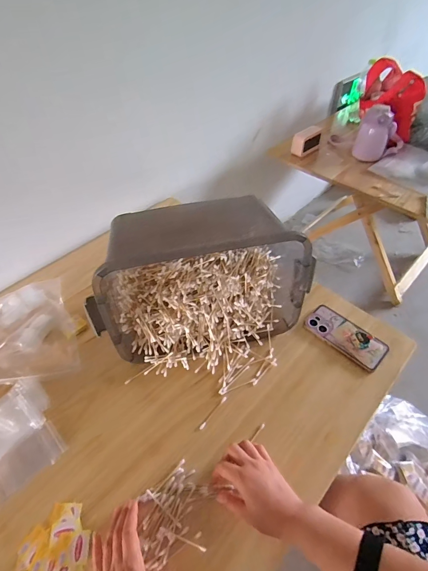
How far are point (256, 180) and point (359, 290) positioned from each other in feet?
2.658

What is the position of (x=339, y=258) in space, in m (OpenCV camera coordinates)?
(0.658, -0.141, 1.711)

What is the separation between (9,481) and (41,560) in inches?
4.99

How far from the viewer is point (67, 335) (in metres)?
0.680

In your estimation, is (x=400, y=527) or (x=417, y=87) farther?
(x=417, y=87)

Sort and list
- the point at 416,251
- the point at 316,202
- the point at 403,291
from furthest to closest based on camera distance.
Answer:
the point at 316,202, the point at 416,251, the point at 403,291

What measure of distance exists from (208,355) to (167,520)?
26.9 centimetres

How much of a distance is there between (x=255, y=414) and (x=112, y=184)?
85.5 centimetres

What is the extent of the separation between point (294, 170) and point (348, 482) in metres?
1.087

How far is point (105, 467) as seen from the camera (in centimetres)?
54.2

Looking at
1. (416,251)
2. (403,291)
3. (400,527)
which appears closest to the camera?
(400,527)

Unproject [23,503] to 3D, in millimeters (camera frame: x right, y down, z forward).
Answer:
(-294, 337, 504)

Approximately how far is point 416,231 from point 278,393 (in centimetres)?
152.6

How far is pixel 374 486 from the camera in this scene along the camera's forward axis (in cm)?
50.5

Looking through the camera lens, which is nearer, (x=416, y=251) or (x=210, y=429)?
(x=210, y=429)

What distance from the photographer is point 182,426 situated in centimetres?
57.7

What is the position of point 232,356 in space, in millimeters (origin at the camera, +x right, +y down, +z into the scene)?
(37, 142, 648)

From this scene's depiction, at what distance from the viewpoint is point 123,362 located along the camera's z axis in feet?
2.117

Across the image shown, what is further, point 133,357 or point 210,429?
point 133,357

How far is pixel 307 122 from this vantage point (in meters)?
1.380

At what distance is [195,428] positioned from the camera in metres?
0.575

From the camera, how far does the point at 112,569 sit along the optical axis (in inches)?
16.27

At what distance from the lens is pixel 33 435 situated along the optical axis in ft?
1.813
